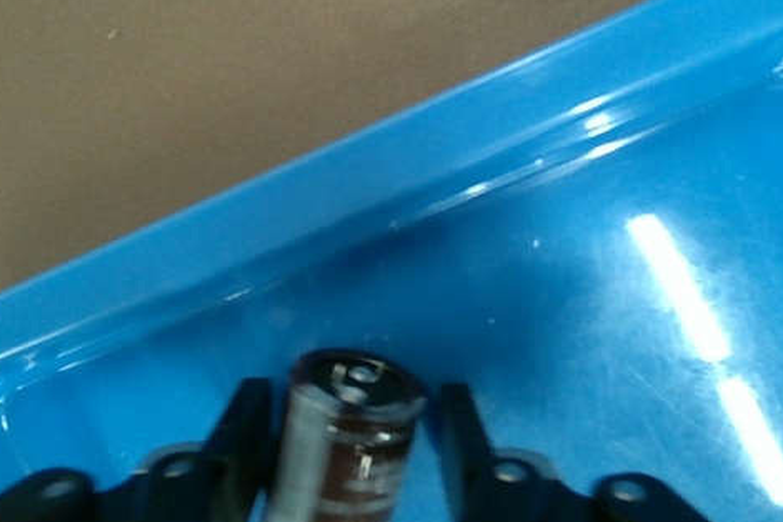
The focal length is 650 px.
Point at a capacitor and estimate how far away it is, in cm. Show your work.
Position in the image: (339, 484)
Endpoints: (278, 461), (399, 486)
Apparent size = √((399 - 278)² + (486 - 461)²) = 124 px
True size ≈ 2.6 cm
Distance = focal length × true size / apparent size = 650 × 2.6 / 124 = 13.6 cm
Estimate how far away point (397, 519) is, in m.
0.161
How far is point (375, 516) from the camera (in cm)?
13.3
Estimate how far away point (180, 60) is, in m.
0.150
